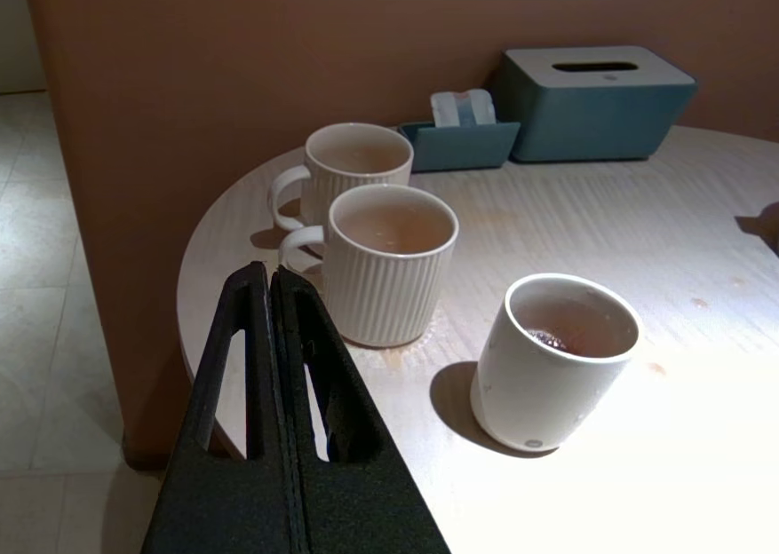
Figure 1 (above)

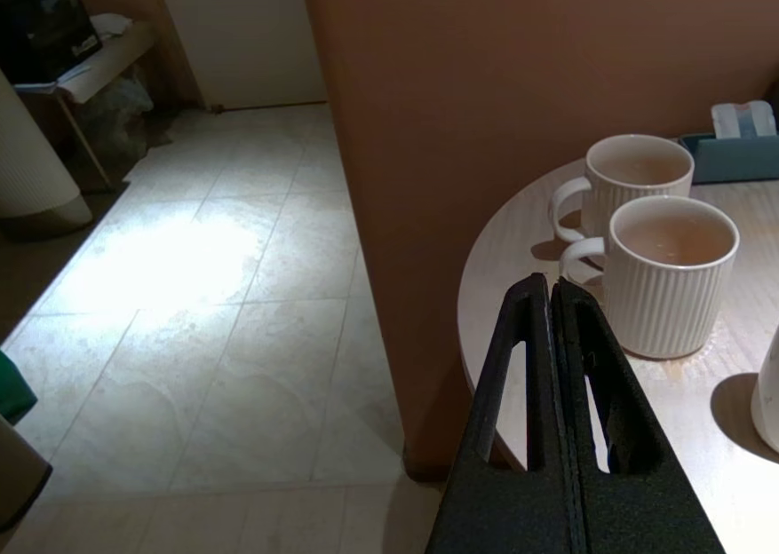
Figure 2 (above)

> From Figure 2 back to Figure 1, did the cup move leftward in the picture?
yes
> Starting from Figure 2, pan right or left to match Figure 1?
right
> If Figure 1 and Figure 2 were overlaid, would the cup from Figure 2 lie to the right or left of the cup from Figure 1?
right
